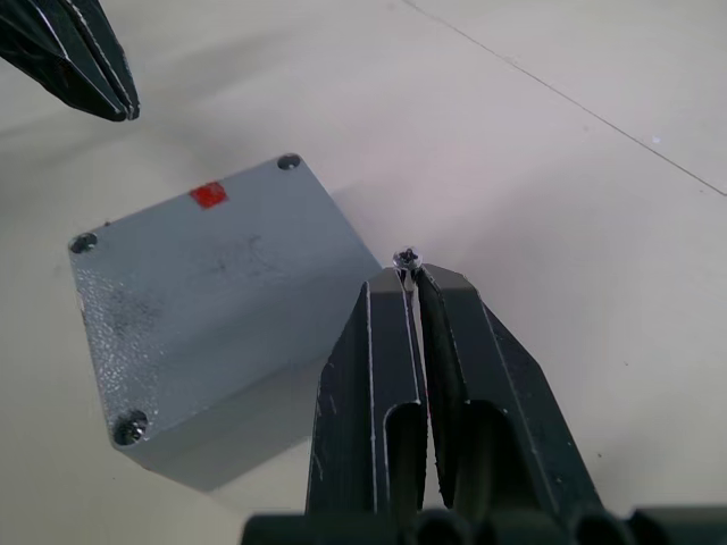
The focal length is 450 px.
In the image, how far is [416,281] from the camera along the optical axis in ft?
0.341

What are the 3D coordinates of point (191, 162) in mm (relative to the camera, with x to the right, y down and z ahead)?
(-90, -55, 231)

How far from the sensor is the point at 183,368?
0.359 ft

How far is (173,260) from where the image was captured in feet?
0.424

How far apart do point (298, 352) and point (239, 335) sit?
1.7cm

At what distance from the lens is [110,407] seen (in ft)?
0.341

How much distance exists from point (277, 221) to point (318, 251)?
18 millimetres

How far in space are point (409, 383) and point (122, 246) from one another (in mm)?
107

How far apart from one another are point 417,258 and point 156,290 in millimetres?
73

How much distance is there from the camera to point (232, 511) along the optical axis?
0.132 meters

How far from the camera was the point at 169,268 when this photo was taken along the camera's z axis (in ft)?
0.419

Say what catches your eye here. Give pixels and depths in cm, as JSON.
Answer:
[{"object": "small screw", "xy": [406, 259], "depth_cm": 11.4}]

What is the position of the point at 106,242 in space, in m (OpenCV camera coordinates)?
(-0.078, -0.008, 0.134)

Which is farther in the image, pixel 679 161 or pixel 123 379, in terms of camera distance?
pixel 679 161

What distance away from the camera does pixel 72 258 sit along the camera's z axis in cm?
13.1

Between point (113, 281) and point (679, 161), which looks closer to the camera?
point (113, 281)

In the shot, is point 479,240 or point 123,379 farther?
point 479,240

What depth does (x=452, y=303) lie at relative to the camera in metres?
0.076
